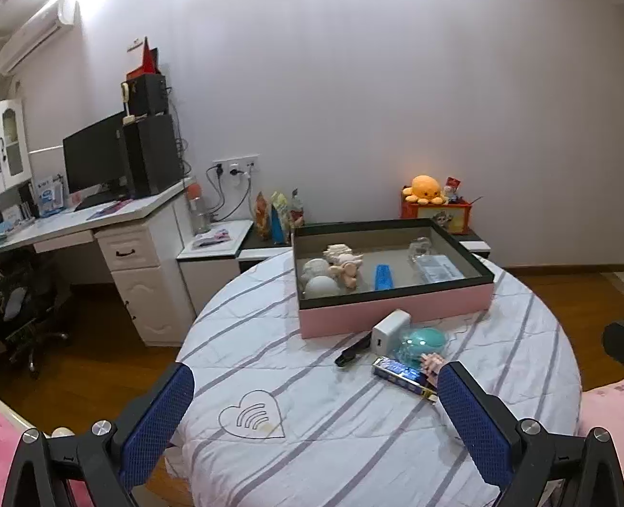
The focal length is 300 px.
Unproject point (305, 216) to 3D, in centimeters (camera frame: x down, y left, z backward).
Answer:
(-19.7, 3.4, -155.8)

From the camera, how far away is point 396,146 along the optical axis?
1381mm

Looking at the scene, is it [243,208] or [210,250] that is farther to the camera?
[243,208]

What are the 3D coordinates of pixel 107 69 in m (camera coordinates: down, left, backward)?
(-1.114, 1.183, -1.157)

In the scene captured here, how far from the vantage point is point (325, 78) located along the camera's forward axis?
1.246m

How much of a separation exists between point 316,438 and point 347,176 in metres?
1.364

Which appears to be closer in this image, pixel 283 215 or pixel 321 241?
pixel 321 241

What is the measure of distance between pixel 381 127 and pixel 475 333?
1250 mm

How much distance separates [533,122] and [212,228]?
193.1 cm

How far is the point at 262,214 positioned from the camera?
1364 mm

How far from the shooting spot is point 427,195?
1.284 m

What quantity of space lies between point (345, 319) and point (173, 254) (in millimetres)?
1106

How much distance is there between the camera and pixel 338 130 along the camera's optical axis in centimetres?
136.2

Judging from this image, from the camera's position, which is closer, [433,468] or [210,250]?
[433,468]

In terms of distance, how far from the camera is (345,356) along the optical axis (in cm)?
31.1

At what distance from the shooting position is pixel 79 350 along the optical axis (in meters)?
1.283

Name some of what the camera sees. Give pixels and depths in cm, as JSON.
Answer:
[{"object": "black clip", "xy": [353, 351], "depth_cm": 31.8}, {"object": "monitor", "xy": [95, 155], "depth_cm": 123.4}, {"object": "teal round case", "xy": [423, 342], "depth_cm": 30.6}, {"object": "white striped cloth", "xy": [344, 466], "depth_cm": 20.3}, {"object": "blue foil pack", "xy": [404, 375], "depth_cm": 28.0}, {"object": "pink box", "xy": [390, 305], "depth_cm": 35.4}]

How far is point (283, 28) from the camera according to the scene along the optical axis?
112.4cm
